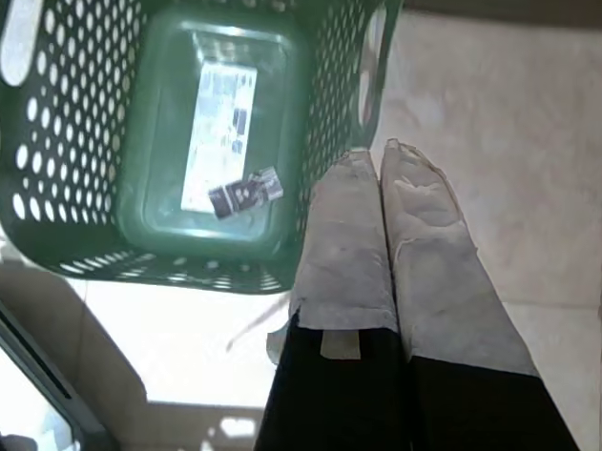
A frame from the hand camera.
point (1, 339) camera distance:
53 cm.
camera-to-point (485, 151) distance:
81 cm.
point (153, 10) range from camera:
77 cm.
